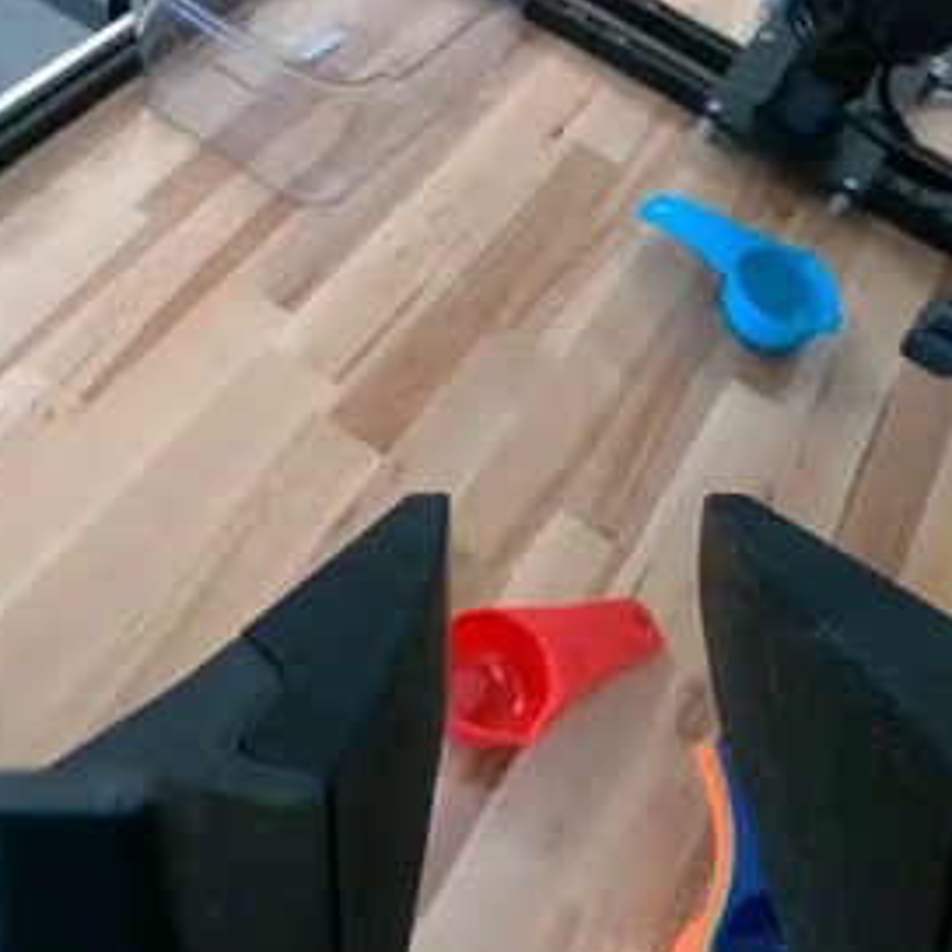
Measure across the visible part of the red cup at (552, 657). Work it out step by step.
True span ≈ 4.9 cm
Opposite edges: (549, 608), (557, 716)
Span in pixels = √((557 − 549)² + (716 − 608)²) = 108 px
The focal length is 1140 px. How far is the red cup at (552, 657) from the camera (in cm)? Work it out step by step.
Depth = focal length × true span / span in pixels = 1140 × 4.9 / 108 = 51.7 cm
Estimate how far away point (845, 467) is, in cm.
65.6
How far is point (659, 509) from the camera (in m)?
0.61
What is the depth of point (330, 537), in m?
0.55
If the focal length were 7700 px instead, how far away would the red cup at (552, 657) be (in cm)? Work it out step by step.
Depth = focal length × true span / span in pixels = 7700 × 4.9 / 108 = 349.4 cm
